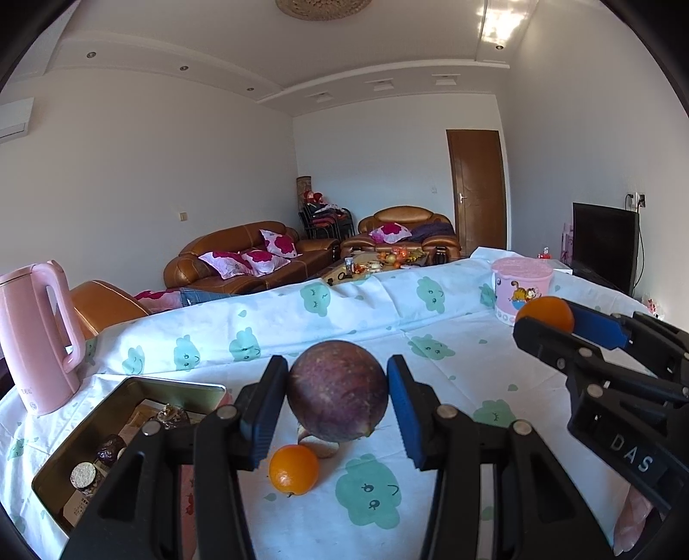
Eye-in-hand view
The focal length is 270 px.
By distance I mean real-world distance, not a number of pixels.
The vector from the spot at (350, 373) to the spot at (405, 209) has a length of three hundred eighty-seven centimetres.
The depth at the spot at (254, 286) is two hundred three centimetres.
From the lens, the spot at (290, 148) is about four hundred two centimetres away.
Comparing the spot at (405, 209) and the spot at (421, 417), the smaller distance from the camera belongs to the spot at (421, 417).
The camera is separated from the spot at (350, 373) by ten centimetres.
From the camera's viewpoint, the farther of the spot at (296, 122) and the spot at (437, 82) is the spot at (296, 122).
